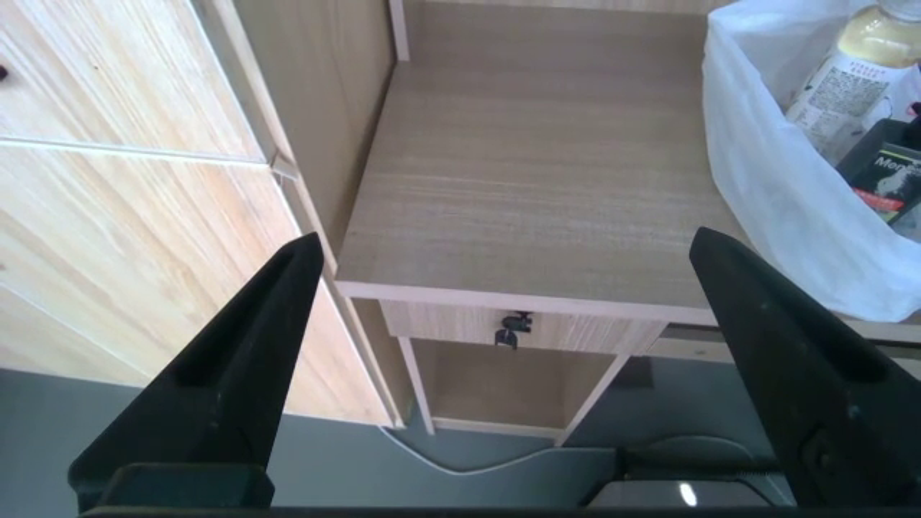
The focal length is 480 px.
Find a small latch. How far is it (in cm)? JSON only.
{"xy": [515, 323], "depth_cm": 45.1}
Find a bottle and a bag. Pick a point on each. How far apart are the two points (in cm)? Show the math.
Bottle: pixel (874, 55), depth ≈ 40.2 cm
Bag: pixel (820, 236), depth ≈ 37.0 cm
Gap in the image plane ≈ 17.0 cm
Depth gap = 40.2 - 37.0 = 3.2 cm
Total distance = sqrt(gap in the image plane^2 + depth gap^2) = sqrt(17.0^2 + 3.2^2) = 17.3 cm
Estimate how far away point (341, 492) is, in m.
0.98
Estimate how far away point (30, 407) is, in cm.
108.9
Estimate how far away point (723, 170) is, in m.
0.46
